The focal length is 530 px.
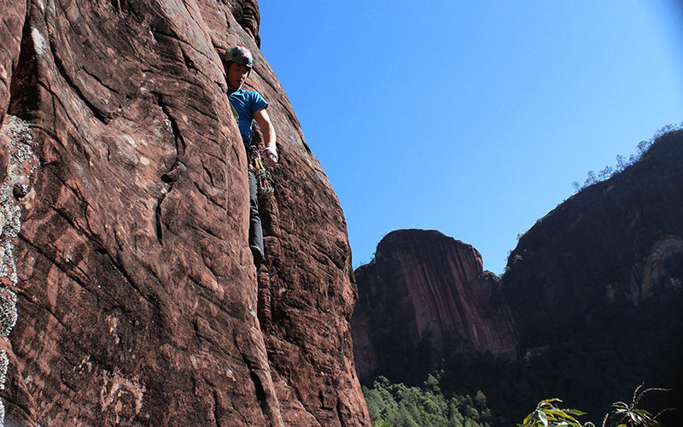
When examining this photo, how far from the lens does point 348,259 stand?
6.84 meters

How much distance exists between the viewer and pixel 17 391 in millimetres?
2115

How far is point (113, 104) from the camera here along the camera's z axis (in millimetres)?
3639

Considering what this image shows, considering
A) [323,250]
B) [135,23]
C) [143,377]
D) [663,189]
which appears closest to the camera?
[143,377]

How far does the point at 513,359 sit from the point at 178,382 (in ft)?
195

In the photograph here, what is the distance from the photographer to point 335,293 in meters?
6.05

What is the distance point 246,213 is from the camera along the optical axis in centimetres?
426

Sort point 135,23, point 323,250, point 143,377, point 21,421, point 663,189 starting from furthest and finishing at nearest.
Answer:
point 663,189, point 323,250, point 135,23, point 143,377, point 21,421

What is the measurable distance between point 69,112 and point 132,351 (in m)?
1.37

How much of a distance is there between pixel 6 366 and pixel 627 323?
198ft

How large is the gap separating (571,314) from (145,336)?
199 feet

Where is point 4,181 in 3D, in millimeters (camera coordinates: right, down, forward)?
(-1527, -145, 2387)

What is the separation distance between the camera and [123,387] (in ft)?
8.43

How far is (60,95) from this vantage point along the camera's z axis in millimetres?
2906

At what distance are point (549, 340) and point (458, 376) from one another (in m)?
10.7

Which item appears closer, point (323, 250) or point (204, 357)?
point (204, 357)

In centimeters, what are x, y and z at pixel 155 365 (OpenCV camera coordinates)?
(-97, 80, 276)

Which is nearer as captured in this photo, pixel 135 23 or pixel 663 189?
pixel 135 23

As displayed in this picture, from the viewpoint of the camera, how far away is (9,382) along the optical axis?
6.91 feet

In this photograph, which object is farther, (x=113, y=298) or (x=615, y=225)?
(x=615, y=225)

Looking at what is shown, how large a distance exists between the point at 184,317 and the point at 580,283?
2387 inches

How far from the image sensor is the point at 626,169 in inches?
2373

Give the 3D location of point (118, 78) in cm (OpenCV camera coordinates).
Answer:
(-162, -98, 381)
